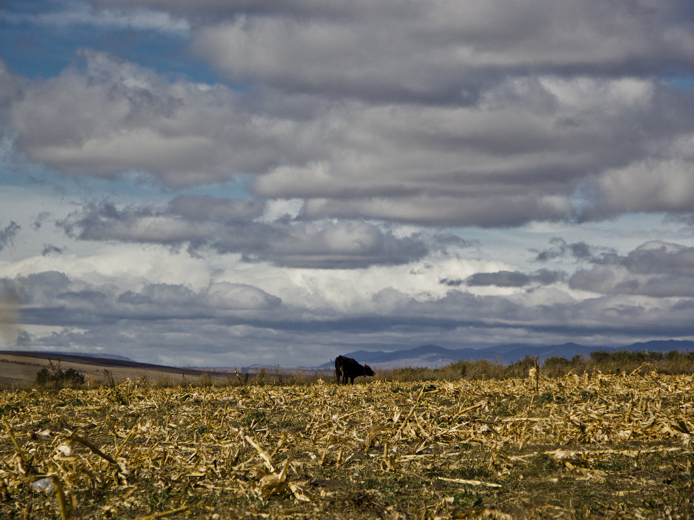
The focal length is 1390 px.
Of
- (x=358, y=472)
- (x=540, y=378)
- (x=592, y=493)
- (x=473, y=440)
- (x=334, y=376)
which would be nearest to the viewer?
(x=592, y=493)

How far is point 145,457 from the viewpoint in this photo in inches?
768

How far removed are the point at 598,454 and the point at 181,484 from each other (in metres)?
5.64

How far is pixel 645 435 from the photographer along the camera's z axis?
846 inches

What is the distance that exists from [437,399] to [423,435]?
498 inches

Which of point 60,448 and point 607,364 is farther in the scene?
point 607,364

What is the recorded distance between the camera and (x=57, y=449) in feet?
68.1

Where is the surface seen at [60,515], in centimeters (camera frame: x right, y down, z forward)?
(-330, 294, 1599)

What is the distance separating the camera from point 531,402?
29.4 meters

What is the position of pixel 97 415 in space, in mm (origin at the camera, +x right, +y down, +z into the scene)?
(-6013, 3750, 33470)

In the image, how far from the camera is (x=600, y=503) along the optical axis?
14734mm

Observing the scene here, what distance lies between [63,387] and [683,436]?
42397mm

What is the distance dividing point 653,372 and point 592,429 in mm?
26334

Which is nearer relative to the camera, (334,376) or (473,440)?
(473,440)

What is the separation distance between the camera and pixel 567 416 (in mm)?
23921

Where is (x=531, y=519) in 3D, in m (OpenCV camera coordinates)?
(1.81, 2.56, 13.70)

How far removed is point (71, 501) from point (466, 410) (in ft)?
42.0

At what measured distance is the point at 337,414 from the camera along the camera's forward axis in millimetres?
28422

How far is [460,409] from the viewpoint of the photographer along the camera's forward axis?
91.2 ft

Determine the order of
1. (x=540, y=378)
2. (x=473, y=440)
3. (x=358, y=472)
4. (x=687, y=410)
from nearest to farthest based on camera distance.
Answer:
(x=358, y=472), (x=473, y=440), (x=687, y=410), (x=540, y=378)

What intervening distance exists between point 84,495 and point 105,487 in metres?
0.53

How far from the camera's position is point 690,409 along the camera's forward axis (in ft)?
89.0

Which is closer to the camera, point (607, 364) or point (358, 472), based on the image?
point (358, 472)
